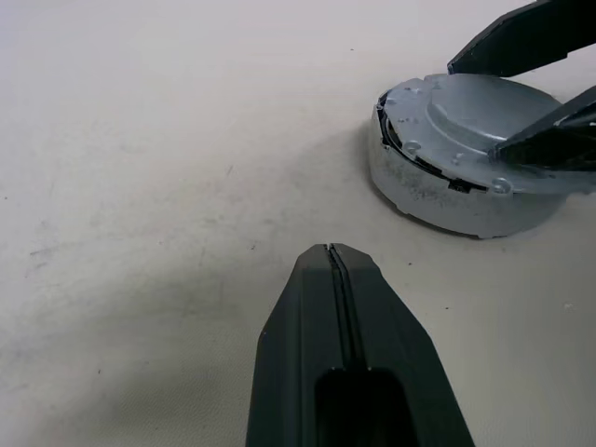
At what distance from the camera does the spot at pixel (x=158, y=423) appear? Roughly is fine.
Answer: It's 10 cm away.
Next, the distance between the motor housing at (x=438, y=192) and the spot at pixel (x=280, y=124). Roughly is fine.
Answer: Close to 9 cm.
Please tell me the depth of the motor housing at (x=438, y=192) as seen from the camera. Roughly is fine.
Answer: 13 cm from the camera.
